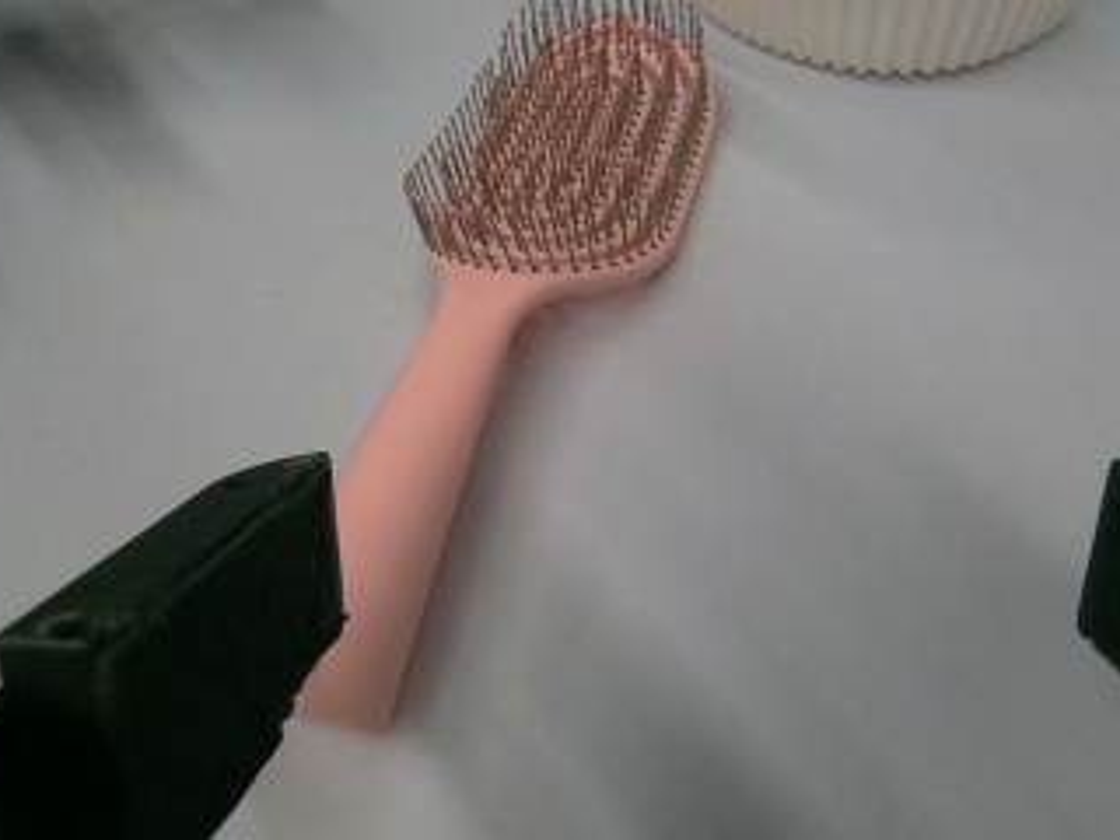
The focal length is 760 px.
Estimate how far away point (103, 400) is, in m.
0.203
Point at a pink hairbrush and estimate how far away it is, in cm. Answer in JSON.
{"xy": [554, 183], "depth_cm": 21.5}
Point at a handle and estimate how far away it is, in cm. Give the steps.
Pixel: (400, 481)
Edge pixels: (326, 715), (466, 286)
Apparent size = √((466 - 326)² + (715 - 286)²) = 451 px
Real size ≈ 9.6 cm
Distance = focal length · real size / apparent size = 760 · 9.6 / 451 = 16.2 cm
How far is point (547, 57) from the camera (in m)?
0.250
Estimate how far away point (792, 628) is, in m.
0.148
